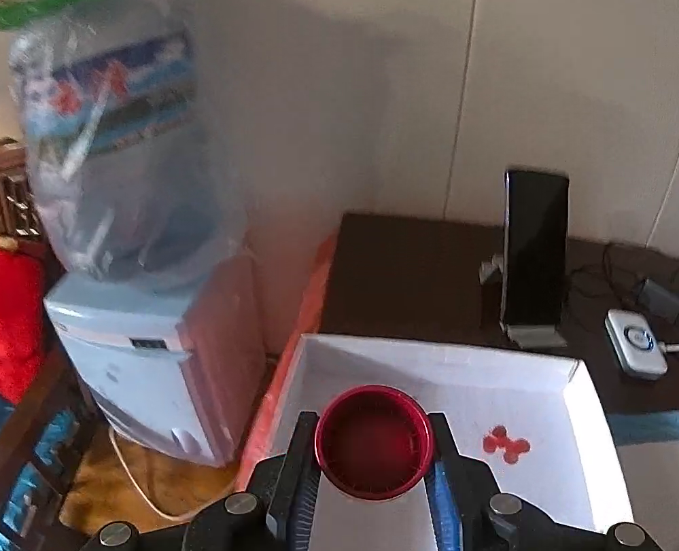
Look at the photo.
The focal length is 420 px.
Operator: How far back from the lens is the white tray at pixel column 443, row 353? [millimetres]
Robot: 337 millimeters
Operator: Is the separation between the spot at column 27, row 224 and the camera under 300 millimeters?
Robot: no
Operator: Guess how far the dark table at pixel column 416, row 278 is from the lens. [millimetres]
Robot: 486 millimeters
Operator: Depth-wise, the round red cap at pixel column 375, row 445 or the spot at column 215, row 2: which comes first?
Robot: the round red cap at pixel column 375, row 445
Operator: How far off is the round red cap at pixel column 375, row 445 from the stand at pixel column 537, row 337? [millimetres]
Robot: 340 millimeters
Operator: Depth estimate for the white charger at pixel column 637, row 350, please. [millimetres]
Robot: 363 millimeters
Operator: Which is the far one, the stand at pixel column 537, row 337 or the spot at column 240, row 313?
Robot: the spot at column 240, row 313
